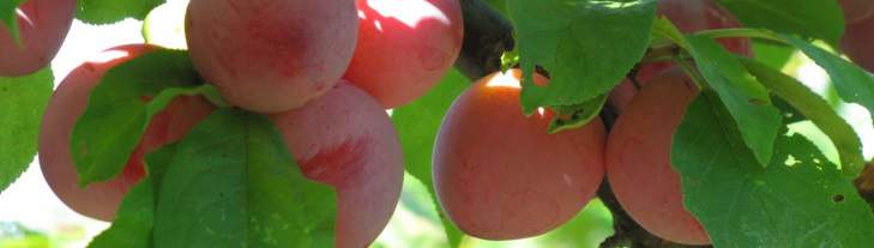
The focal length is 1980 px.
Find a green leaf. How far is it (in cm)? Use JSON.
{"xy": [127, 110], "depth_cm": 53.8}
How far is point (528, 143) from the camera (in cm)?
59.2
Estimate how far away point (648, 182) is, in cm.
57.8
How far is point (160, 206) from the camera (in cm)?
51.7
